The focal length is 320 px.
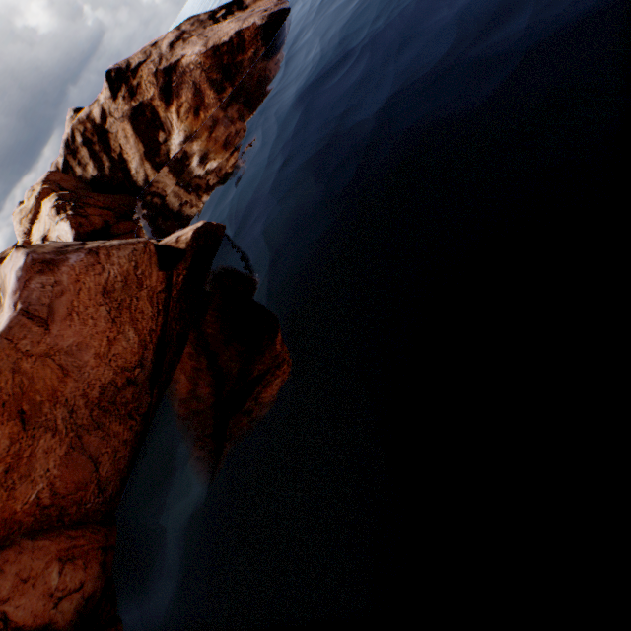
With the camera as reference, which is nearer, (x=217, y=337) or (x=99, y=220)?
(x=217, y=337)

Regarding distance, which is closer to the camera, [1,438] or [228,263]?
[1,438]

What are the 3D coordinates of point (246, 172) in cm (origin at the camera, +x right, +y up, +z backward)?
(-481, 1006, -2212)

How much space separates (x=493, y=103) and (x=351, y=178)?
18.3ft

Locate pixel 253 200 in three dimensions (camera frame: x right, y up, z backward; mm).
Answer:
(-3793, 7071, -19422)

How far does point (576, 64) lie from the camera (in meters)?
9.05

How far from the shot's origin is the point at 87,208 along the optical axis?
36062 mm

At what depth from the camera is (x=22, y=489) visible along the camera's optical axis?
12.1m

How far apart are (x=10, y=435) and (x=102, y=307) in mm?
5643

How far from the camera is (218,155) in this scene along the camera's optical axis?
28188 millimetres

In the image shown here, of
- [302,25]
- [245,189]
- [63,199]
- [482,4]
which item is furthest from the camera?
[63,199]

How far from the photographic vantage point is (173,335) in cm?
1656

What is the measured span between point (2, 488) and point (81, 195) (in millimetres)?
36594

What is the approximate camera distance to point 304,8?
29891 mm

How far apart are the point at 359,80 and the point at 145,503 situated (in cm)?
2335

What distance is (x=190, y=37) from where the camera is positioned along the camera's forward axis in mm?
36156

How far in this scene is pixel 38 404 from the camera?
41.0ft

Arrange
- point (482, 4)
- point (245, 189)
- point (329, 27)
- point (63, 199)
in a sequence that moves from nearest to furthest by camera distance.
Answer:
point (482, 4) < point (245, 189) < point (329, 27) < point (63, 199)

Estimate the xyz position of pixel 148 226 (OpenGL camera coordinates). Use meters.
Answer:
(-18.08, 9.65, -34.12)

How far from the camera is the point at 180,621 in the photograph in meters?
9.96

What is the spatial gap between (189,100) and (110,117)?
1174cm

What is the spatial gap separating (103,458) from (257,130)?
23.5m

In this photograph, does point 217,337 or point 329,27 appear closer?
point 217,337
